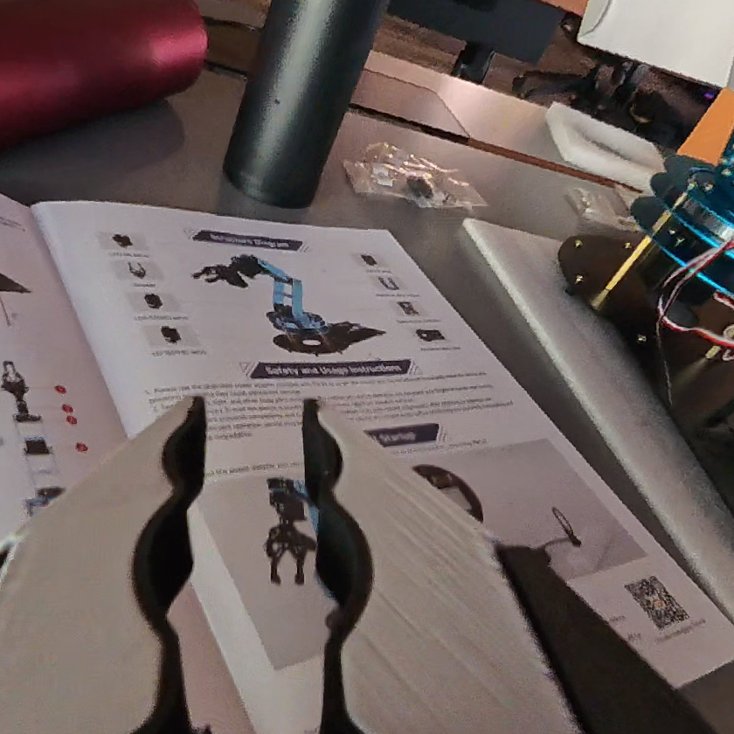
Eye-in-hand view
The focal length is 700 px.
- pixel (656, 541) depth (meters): 0.317
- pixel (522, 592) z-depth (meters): 0.088
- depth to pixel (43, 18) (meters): 0.324
